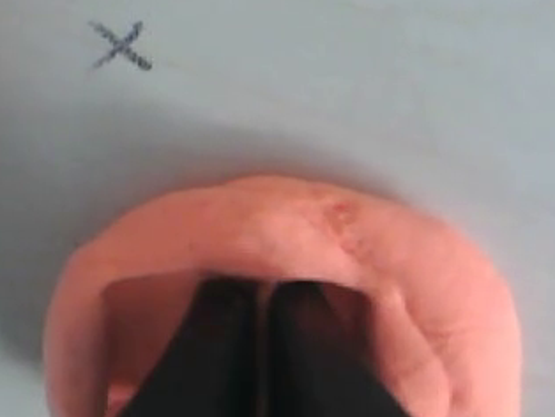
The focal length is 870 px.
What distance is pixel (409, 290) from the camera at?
11.3 cm.

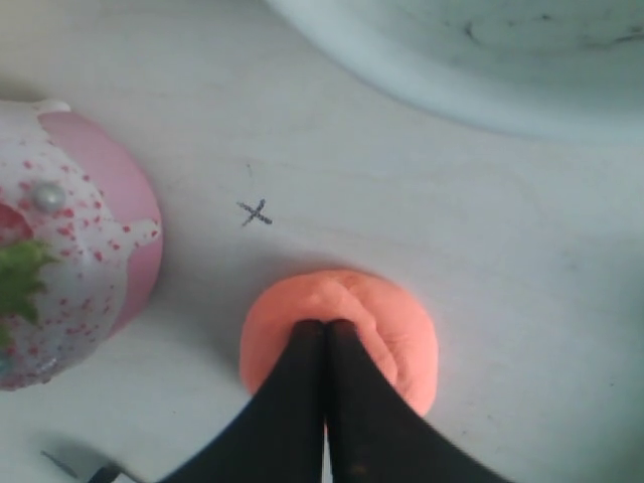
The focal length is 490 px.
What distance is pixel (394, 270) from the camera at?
12.7 cm.

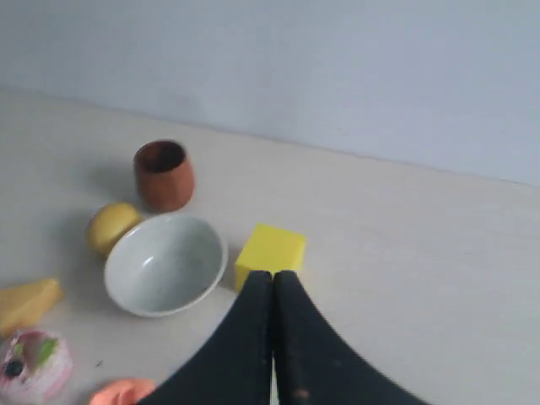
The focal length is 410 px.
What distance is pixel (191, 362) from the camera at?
7.3 cm.

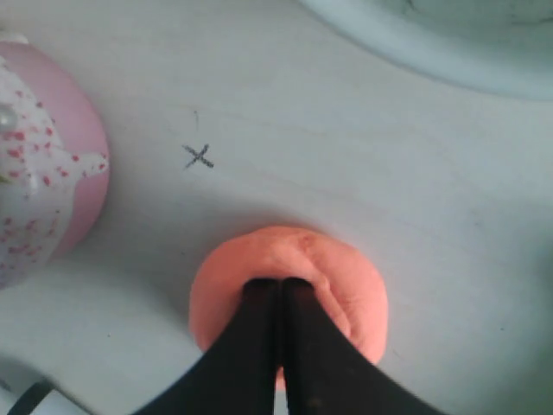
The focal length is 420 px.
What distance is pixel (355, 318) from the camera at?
10.6 cm.

